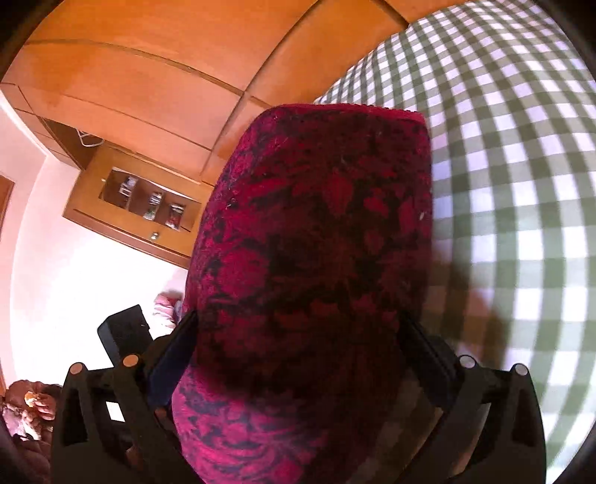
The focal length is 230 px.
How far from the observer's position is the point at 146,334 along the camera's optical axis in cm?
23.4

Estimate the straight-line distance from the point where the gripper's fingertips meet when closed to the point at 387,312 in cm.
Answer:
5.0

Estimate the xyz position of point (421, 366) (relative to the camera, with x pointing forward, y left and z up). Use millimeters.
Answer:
(80, -55, -52)

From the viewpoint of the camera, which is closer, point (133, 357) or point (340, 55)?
point (133, 357)

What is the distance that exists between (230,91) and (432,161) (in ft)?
1.820

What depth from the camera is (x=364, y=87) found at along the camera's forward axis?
0.231 metres

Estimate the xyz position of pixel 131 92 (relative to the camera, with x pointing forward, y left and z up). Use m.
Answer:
(0.452, 0.533, 0.503)

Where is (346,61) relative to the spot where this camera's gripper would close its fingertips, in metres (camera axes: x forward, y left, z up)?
(0.189, -0.093, 0.394)

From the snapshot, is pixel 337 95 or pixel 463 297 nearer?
pixel 463 297

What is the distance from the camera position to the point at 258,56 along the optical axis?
34.9 cm

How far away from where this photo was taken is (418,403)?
0.290 ft

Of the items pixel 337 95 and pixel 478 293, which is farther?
pixel 337 95

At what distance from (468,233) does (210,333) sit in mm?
140

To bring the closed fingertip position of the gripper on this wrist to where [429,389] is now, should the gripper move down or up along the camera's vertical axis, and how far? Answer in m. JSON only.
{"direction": "down", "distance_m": 0.022}

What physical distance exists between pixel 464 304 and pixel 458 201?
57 millimetres

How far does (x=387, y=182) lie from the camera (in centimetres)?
11.7

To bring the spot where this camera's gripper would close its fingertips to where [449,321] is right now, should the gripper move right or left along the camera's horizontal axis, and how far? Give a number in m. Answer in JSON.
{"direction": "right", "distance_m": 0.076}

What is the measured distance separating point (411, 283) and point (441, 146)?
0.311 ft

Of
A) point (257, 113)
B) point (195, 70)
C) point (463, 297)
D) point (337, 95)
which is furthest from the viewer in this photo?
point (257, 113)

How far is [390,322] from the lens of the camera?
0.347 ft

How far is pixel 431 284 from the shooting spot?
109 mm

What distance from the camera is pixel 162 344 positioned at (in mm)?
81

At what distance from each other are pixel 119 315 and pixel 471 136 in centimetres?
37.3

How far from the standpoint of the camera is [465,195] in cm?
9.9

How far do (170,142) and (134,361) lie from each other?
96.4cm

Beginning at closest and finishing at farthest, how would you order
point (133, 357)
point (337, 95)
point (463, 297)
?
point (133, 357) → point (463, 297) → point (337, 95)

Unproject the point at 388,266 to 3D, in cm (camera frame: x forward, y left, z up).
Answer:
(10.9, -4.6, -0.9)
